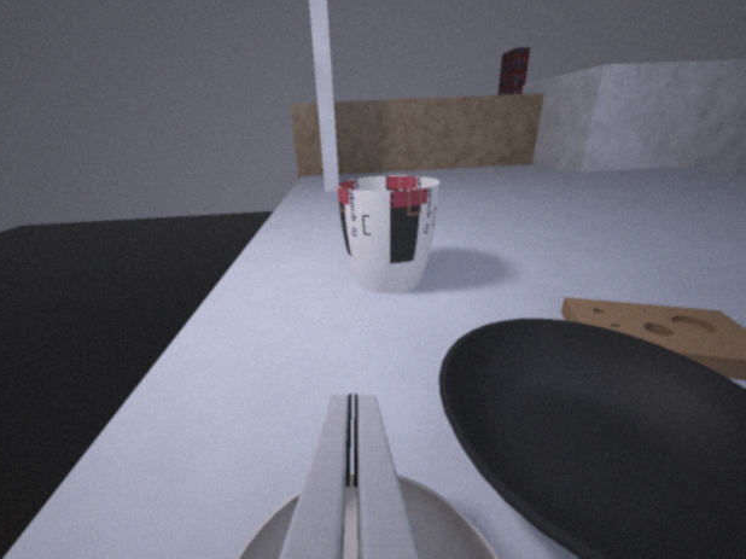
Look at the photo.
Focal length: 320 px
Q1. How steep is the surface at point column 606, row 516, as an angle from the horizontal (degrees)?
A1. 0

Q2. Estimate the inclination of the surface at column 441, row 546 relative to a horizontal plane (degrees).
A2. 39

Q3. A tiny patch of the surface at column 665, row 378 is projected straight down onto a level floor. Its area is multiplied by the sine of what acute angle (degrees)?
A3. 35

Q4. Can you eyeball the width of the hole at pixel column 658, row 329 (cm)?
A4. 1.5

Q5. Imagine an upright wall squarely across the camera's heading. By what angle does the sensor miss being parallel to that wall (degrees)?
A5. 25

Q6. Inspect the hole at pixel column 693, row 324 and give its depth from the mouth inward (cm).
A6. 0.5

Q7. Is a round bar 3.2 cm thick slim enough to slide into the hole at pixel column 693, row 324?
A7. no

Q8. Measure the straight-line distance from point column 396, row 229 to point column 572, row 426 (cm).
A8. 17.6

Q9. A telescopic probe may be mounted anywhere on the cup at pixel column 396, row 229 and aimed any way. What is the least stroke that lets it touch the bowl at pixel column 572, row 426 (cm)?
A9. 10.8

